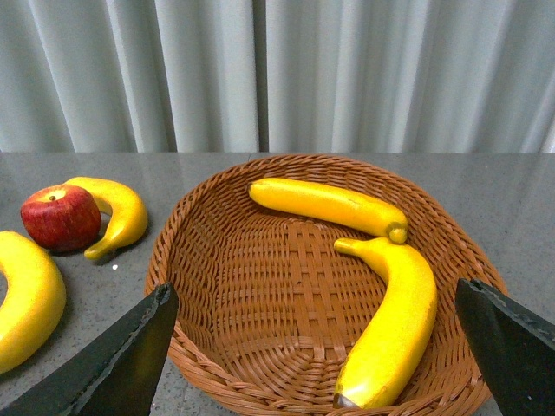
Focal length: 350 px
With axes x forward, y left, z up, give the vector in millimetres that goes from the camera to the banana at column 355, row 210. [360, -81, 2]
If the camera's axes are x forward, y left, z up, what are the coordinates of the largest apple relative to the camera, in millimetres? [343, 217, -2]
